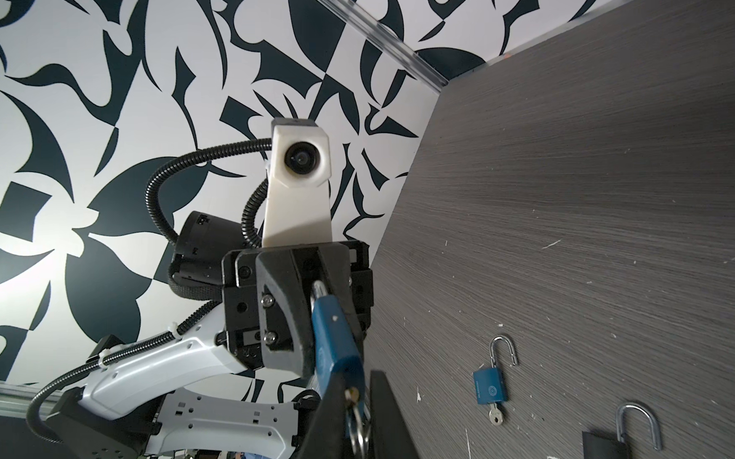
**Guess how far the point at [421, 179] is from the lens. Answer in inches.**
Approximately 27.3 inches.

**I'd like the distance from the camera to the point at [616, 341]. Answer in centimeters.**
Approximately 28.0 centimeters.

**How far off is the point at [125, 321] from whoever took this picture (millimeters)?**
Approximately 616 millimeters.

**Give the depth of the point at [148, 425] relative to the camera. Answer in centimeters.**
Approximately 34.6 centimeters.

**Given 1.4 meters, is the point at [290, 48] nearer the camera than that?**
Yep.

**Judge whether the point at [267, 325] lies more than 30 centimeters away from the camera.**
Nope.

